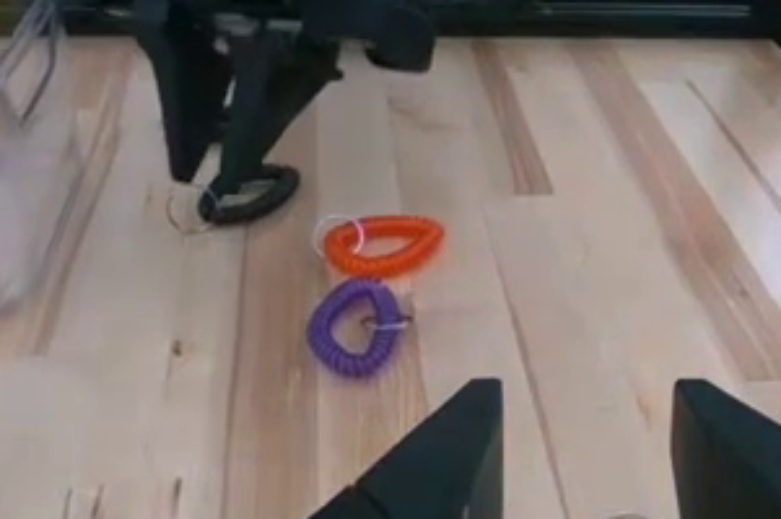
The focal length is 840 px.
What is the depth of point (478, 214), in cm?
46.1
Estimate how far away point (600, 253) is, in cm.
44.4
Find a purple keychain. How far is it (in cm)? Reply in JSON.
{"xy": [351, 362], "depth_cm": 36.2}
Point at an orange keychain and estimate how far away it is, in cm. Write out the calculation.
Position in the image: (382, 227)
Edges: (325, 247), (437, 247)
Span in pixels = 437 - 325 = 112 px
Physical span ≈ 5.5 cm
Depth = focal length × physical span / span in pixels = 840 × 5.5 / 112 = 41.2 cm
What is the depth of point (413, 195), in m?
0.47
